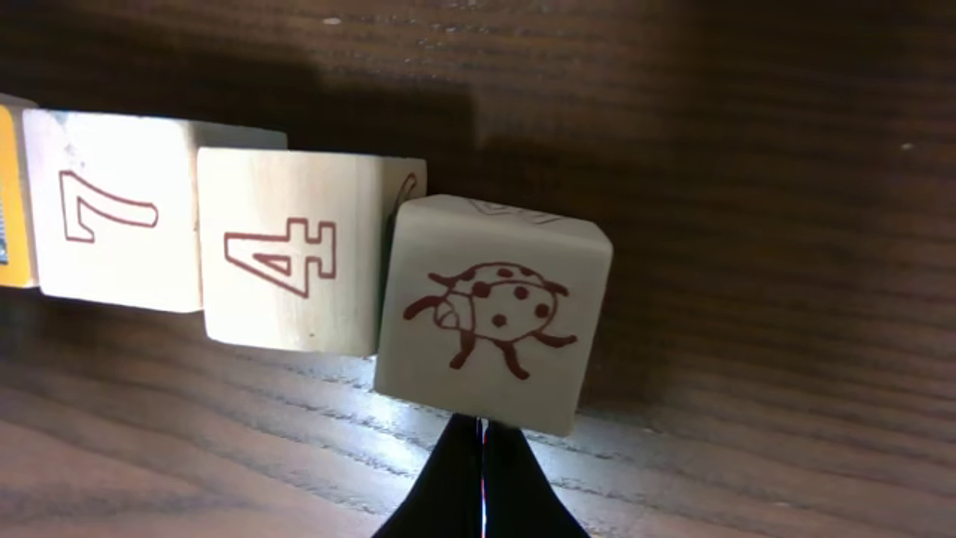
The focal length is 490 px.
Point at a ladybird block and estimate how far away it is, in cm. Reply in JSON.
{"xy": [493, 313], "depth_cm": 6.8}
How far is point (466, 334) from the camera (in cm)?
6.9
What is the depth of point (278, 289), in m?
0.072
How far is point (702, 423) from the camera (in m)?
0.098
